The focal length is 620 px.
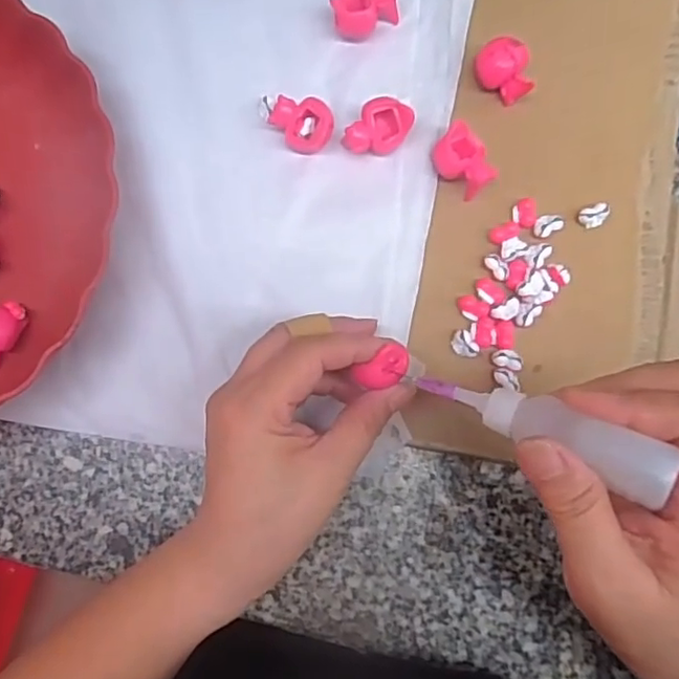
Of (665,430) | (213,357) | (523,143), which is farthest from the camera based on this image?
(523,143)

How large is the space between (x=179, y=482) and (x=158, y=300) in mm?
97

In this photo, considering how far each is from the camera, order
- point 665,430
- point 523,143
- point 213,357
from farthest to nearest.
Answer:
point 523,143 > point 213,357 > point 665,430

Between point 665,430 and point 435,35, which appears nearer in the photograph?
point 665,430

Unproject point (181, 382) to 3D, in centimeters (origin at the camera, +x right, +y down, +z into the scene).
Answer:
(-8.4, 2.3, 31.4)

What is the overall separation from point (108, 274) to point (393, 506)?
194mm

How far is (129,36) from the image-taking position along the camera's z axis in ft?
1.107

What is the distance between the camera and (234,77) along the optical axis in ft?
1.100

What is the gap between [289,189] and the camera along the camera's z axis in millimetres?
329

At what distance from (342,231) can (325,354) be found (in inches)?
3.61

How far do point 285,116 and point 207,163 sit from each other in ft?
0.156

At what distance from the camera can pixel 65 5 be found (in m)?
0.339

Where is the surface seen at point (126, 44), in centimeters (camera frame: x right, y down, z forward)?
(-12.1, -16.5, 33.6)

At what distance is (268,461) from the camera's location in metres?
0.247

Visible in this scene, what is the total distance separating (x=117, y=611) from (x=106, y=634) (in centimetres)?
1.2

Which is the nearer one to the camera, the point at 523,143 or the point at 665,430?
the point at 665,430

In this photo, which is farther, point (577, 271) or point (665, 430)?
point (577, 271)

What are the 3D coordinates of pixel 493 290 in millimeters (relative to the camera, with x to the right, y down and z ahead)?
(72, -23, 324)

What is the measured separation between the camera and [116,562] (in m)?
0.310

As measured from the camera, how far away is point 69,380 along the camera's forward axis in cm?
31.7

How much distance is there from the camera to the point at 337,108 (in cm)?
33.2

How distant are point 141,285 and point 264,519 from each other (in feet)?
0.474

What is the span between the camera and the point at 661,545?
224 millimetres
